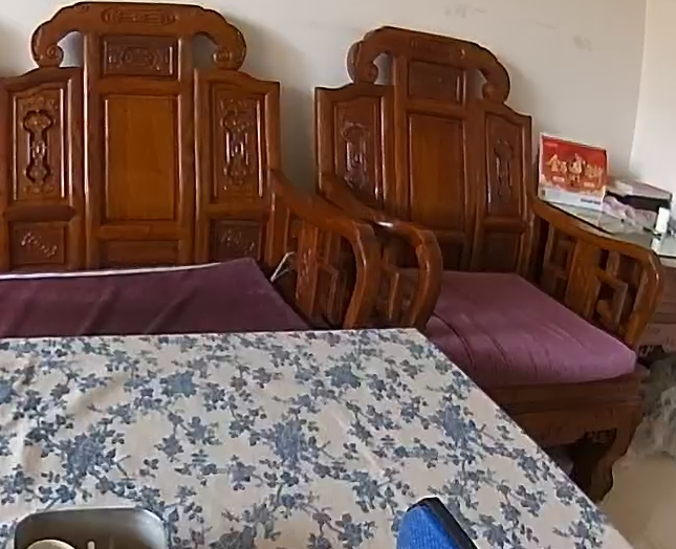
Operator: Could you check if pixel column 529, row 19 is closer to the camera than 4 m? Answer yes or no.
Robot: Yes.
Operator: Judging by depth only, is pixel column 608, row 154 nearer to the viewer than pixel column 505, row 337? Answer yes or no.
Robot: No.
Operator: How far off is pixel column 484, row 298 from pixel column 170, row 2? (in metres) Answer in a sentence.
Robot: The estimated distance from pixel column 484, row 298 to pixel column 170, row 2 is 1.1 m.
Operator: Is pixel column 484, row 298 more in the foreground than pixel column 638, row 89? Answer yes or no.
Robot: Yes.
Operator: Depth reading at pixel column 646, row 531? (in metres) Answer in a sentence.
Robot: Looking through the camera, pixel column 646, row 531 is about 1.5 m away.
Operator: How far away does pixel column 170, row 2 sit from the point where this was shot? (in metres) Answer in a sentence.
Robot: Pixel column 170, row 2 has a depth from the camera of 1.5 m.
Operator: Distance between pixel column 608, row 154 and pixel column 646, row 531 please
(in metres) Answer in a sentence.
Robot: In the real scene, pixel column 608, row 154 and pixel column 646, row 531 are separated by 1.3 m, point to point.
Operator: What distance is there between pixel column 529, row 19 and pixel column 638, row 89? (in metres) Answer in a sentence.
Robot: The estimated distance from pixel column 638, row 89 to pixel column 529, row 19 is 0.6 m.
